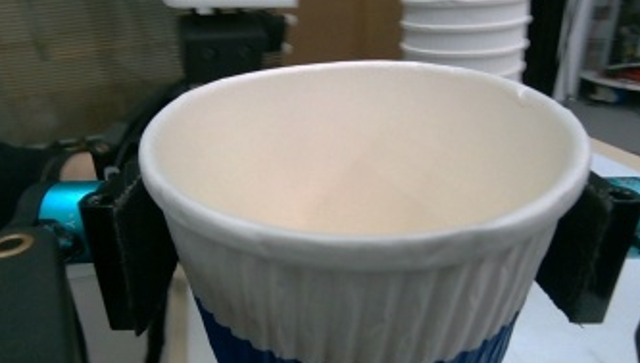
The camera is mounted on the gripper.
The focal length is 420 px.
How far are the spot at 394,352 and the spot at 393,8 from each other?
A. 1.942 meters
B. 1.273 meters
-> A
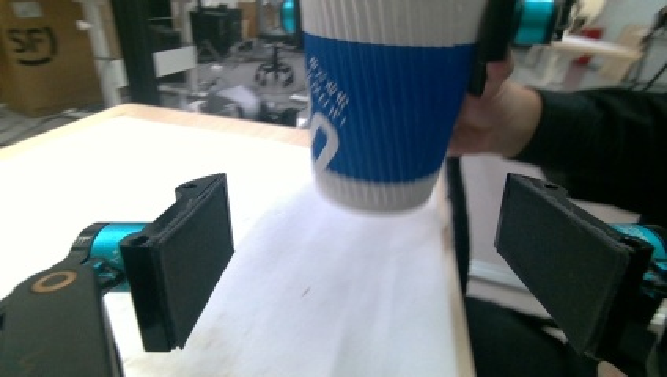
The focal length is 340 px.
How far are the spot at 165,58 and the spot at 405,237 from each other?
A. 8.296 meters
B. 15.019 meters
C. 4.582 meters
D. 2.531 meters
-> D
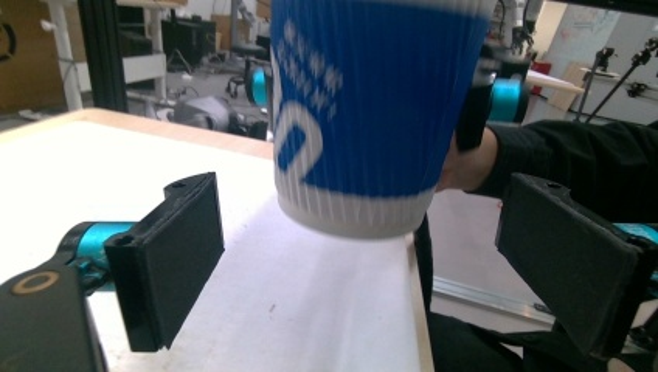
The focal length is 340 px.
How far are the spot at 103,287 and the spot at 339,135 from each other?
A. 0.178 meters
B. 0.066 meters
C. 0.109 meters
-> B
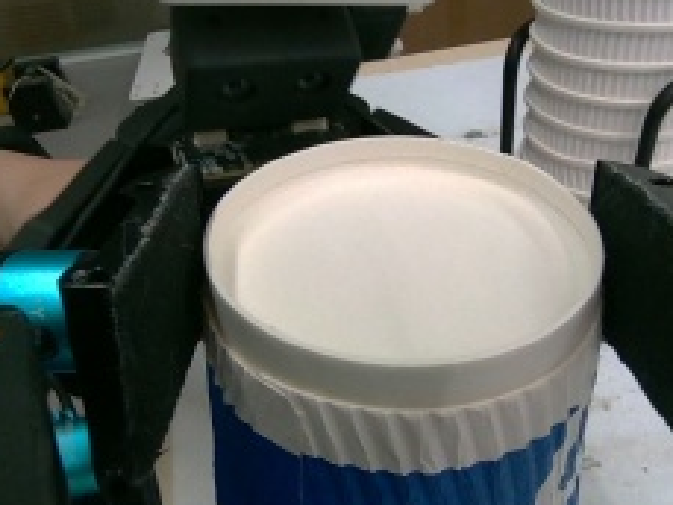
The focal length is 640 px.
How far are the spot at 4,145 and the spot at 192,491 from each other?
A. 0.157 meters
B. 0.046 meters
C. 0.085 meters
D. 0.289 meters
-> A
